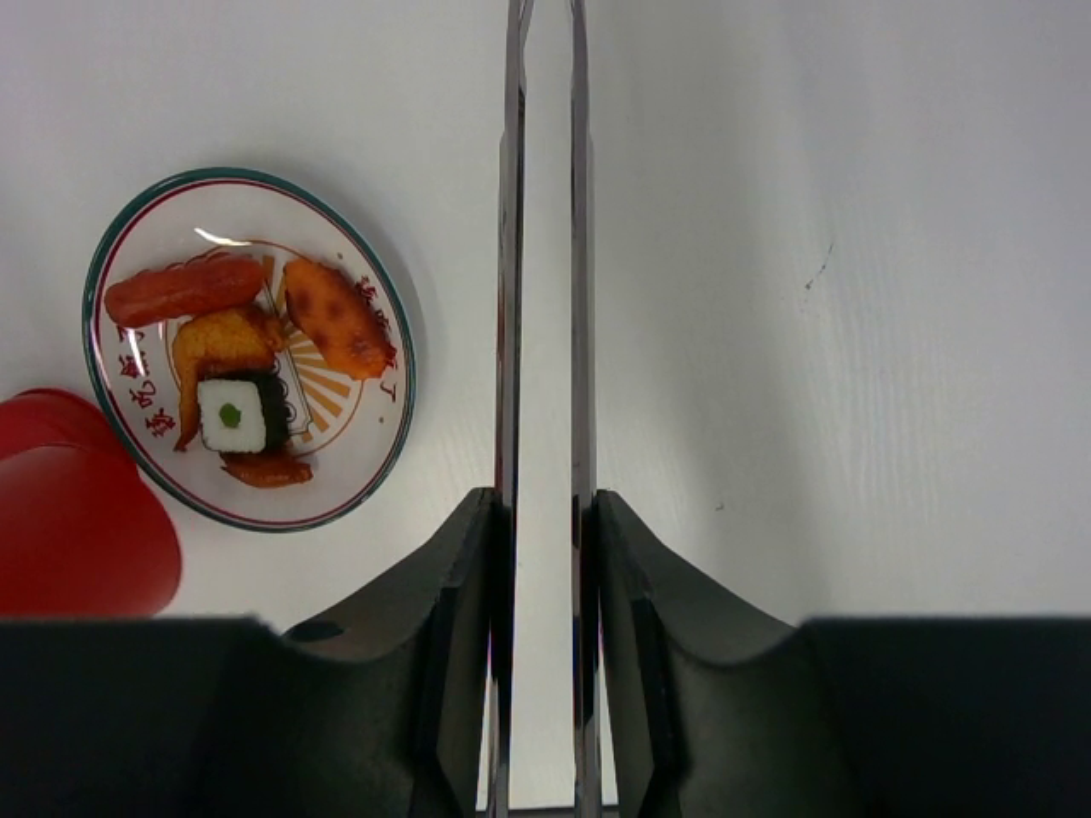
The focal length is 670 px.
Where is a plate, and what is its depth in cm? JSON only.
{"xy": [350, 425], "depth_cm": 37.6}
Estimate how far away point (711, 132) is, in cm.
30.7
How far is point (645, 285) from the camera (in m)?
0.331
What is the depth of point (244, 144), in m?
0.349
